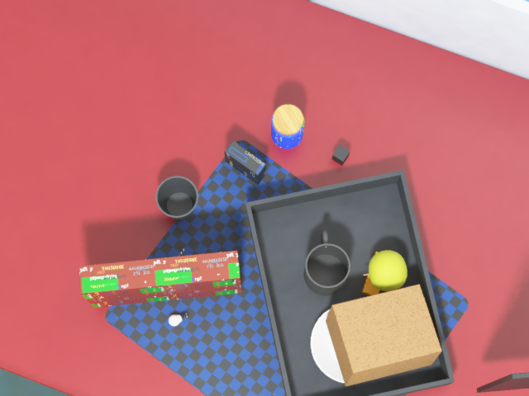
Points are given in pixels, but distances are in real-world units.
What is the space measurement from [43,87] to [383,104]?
660 mm

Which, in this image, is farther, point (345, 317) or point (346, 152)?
point (346, 152)

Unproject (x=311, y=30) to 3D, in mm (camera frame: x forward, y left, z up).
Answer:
(2630, -91, 327)

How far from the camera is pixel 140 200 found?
2563mm

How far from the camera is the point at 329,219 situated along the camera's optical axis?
255.1 centimetres

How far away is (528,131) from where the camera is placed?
2.589 meters

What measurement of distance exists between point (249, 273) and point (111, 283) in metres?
0.310

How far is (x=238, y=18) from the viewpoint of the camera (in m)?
2.636

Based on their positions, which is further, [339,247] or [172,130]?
[172,130]

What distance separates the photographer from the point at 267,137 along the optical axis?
8.489ft

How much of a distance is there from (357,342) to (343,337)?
2.6 centimetres

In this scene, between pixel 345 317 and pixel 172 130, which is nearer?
pixel 345 317

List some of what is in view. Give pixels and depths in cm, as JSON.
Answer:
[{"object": "box", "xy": [383, 335], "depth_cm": 237.8}]

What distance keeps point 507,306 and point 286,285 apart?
0.415 meters

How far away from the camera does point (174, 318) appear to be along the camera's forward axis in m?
2.495

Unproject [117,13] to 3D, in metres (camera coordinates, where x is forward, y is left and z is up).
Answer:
(2.638, 0.287, 0.362)

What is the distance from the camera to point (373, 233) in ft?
8.352

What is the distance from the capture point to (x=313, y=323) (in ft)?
8.239
